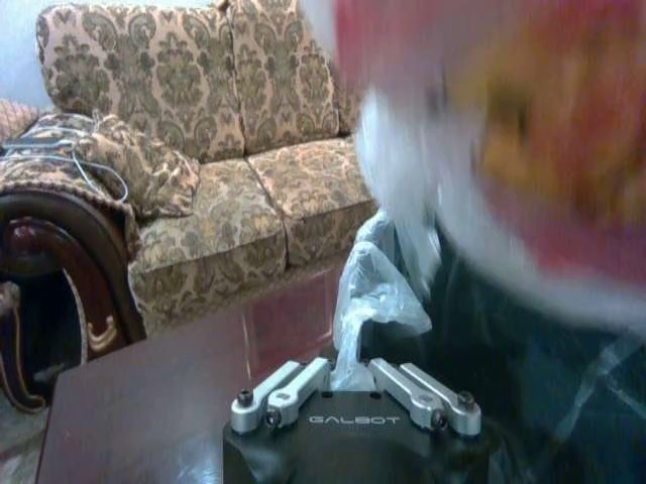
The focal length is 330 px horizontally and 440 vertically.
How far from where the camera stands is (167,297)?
1.089 meters

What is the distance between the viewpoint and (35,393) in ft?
3.815

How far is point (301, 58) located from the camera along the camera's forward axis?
5.543 feet

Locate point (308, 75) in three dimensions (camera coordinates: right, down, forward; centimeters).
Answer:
(-9.4, -66.2, 171.9)

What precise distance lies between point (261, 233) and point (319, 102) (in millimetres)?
822

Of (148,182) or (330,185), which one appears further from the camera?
(330,185)

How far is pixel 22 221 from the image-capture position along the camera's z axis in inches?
34.95

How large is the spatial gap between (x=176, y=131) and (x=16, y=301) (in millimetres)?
770

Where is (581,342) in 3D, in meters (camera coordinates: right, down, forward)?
(0.193, 0.056, 0.245)

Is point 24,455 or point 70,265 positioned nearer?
point 70,265

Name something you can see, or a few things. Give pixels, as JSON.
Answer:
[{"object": "plastic bag", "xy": [505, 141]}]

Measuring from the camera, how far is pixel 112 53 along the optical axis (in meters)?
1.338

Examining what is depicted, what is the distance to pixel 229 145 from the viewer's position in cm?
161.1

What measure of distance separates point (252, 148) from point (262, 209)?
49.9 cm

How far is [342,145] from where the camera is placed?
5.667 ft

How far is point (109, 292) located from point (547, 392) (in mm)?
1176

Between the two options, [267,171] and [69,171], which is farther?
[267,171]

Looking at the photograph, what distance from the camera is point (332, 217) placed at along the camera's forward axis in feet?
4.180
